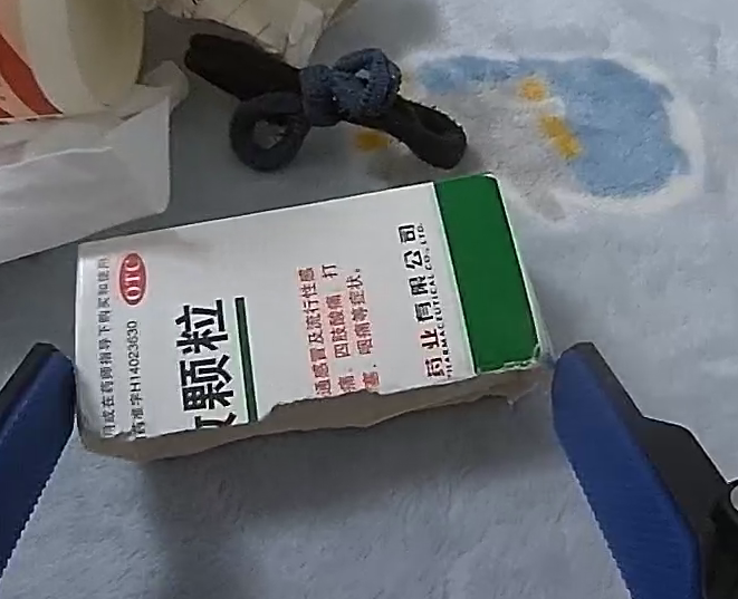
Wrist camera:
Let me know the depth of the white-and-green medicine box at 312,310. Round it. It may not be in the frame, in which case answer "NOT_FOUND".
11 cm
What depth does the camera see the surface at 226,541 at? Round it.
12 cm
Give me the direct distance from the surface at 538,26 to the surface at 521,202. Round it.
6 cm
